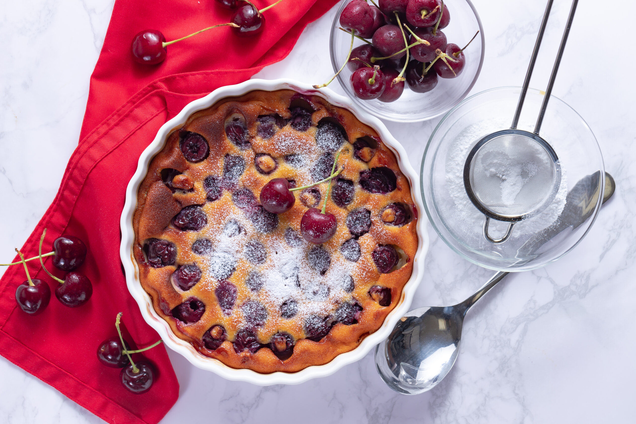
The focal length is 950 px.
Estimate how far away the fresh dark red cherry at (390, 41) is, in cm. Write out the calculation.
Opposite edges: (393, 24), (393, 58)
Real size ≈ 2.7 cm
Apparent size = 58 - 24 = 34 px
Depth = focal length × real size / apparent size = 950 × 2.7 / 34 = 75.4 cm
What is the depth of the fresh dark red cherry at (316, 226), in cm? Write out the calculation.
Opposite edges: (300, 226), (337, 226)
Real size ≈ 2.9 cm
Apparent size = 337 - 300 = 37 px
Depth = focal length × real size / apparent size = 950 × 2.9 / 37 = 74.5 cm
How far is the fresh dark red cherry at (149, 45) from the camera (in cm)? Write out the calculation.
Opposite edges: (131, 49), (166, 49)
Real size ≈ 3.0 cm
Apparent size = 166 - 131 = 35 px
Depth = focal length × real size / apparent size = 950 × 3.0 / 35 = 81.4 cm
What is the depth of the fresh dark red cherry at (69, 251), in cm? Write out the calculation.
Opposite edges: (68, 235), (68, 271)
Real size ≈ 3.0 cm
Apparent size = 271 - 235 = 36 px
Depth = focal length × real size / apparent size = 950 × 3.0 / 36 = 79.2 cm
